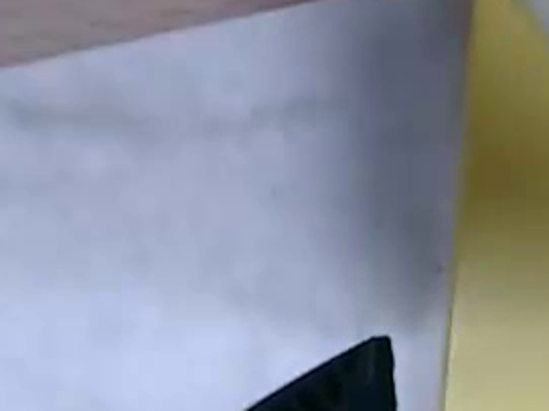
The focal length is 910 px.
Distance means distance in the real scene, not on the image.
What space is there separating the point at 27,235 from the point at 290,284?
4.2 centimetres

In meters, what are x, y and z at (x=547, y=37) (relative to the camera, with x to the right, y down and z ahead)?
(0.035, -0.022, 0.113)

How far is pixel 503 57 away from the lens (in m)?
0.114

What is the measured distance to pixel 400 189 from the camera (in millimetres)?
131

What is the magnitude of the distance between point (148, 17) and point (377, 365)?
55 mm

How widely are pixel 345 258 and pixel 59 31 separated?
0.050 metres

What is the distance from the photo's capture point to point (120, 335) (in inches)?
6.02

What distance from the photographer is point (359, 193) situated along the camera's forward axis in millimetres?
133

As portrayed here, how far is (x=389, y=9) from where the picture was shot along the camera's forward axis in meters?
0.121

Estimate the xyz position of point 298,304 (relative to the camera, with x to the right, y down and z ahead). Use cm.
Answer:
(0.4, 1.5, 14.2)

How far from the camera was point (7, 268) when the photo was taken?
0.154 metres

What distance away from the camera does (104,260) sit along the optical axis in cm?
14.8

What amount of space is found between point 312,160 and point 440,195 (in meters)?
0.019

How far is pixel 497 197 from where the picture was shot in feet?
0.397

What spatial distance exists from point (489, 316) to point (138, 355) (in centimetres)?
5.9

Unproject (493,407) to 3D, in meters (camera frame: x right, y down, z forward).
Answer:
(0.032, 0.030, 0.133)

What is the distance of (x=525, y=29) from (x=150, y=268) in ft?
0.226

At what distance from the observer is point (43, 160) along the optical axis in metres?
0.144
